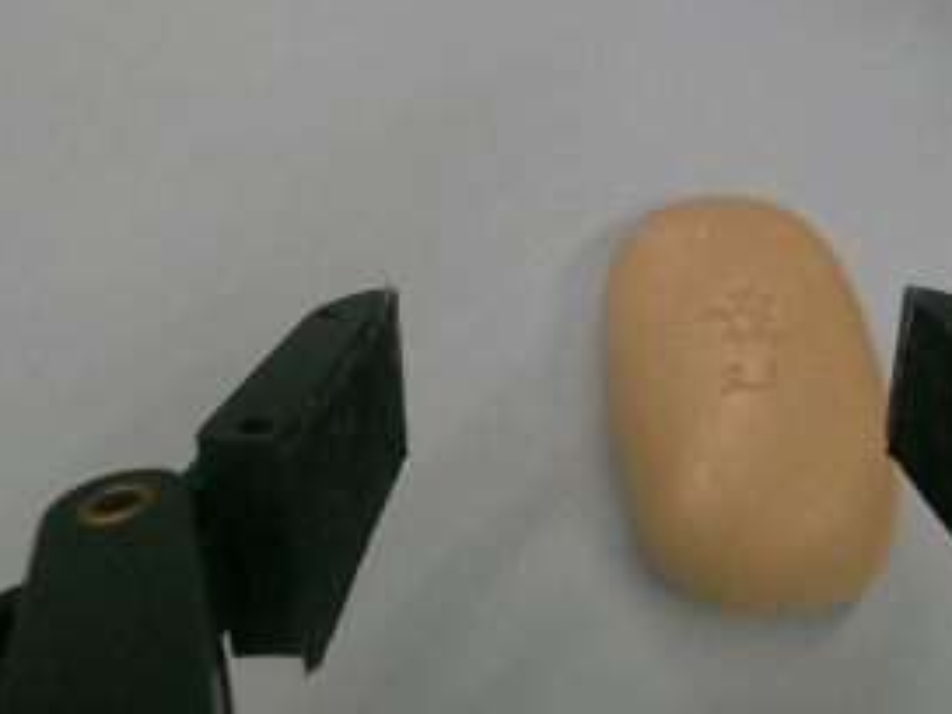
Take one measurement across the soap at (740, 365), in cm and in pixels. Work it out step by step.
Actual size ≈ 8.8 cm
Endpoints: (719, 198), (773, 611)
Apparent size = √((773 − 719)² + (611 − 198)²) = 417 px
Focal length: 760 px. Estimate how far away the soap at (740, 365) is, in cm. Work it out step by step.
Depth = focal length × actual size ÷ apparent size = 760 × 8.8 ÷ 417 = 16.0 cm
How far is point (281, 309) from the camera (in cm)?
18.2
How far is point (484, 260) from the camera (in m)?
0.19
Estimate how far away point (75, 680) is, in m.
0.05
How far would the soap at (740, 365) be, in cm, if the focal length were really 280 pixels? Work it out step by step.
Depth = focal length × actual size ÷ apparent size = 280 × 8.8 ÷ 417 = 5.9 cm
